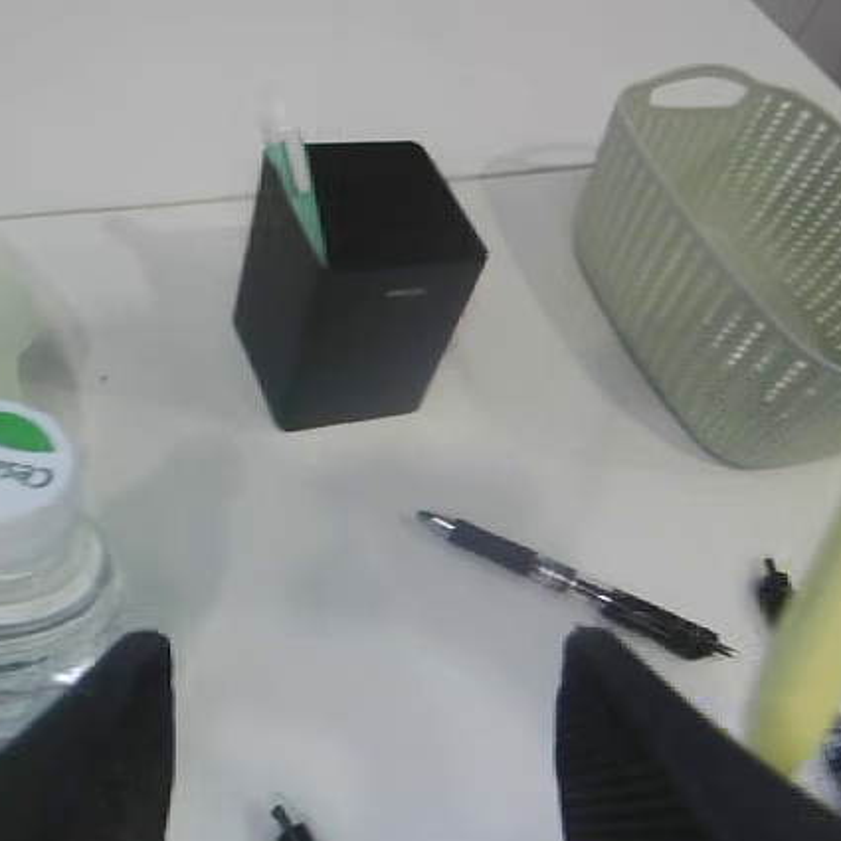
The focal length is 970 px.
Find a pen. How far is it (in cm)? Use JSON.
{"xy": [685, 638], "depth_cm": 40.8}
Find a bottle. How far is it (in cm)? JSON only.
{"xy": [6, 602], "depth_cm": 21.2}
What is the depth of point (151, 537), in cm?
38.7
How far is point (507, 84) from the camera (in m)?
0.646
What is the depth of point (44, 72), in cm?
54.4
